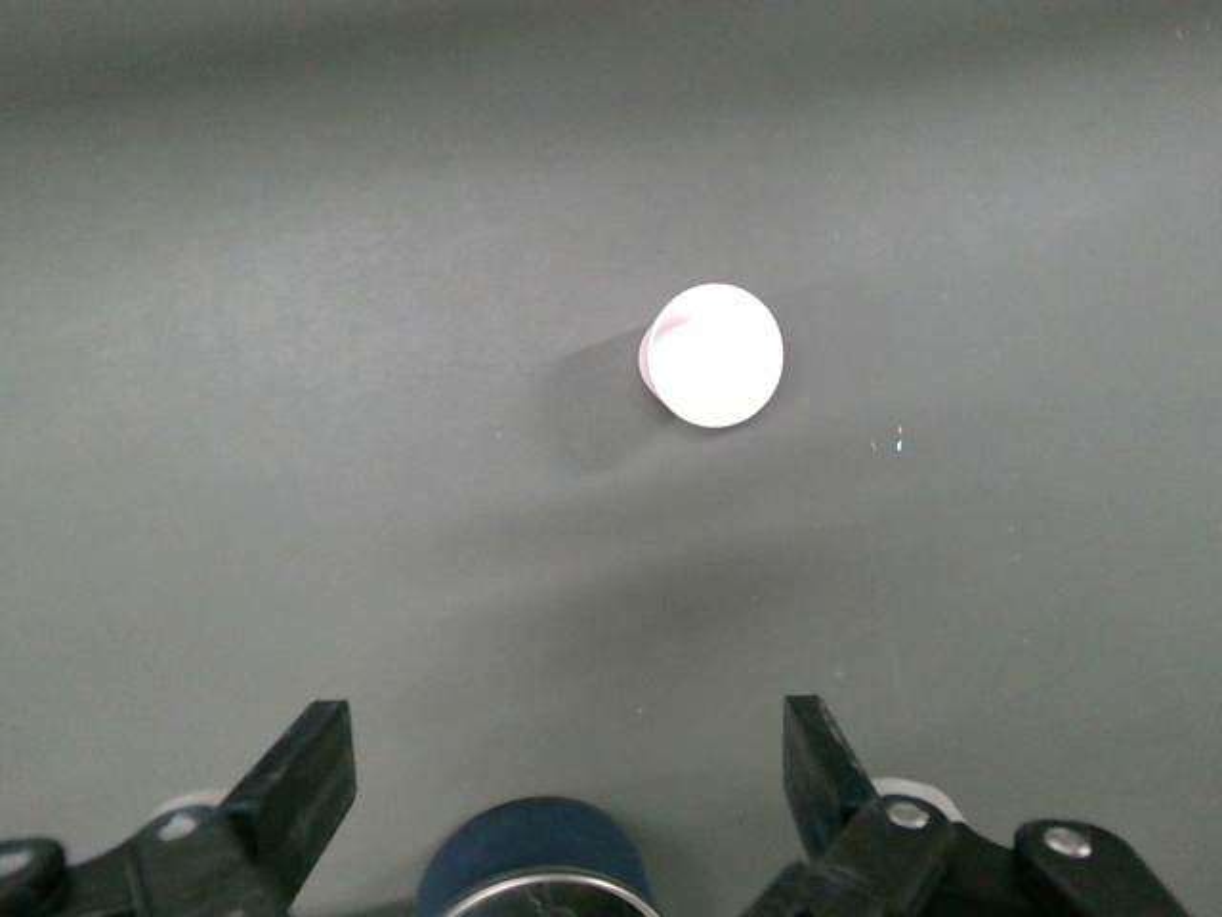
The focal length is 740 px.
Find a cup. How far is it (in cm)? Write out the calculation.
Location: (715, 356)
Opposite edges: (665, 405), (765, 305)
Size in pixels = √((765 − 665)² + (405 − 305)²) = 141 px
Real size ≈ 7.7 cm
Depth = focal length × real size ÷ size in pixels = 740 × 7.7 ÷ 141 = 40.4 cm
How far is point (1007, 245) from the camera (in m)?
0.503
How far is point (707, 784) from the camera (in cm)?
51.9
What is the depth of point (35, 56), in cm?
40.1
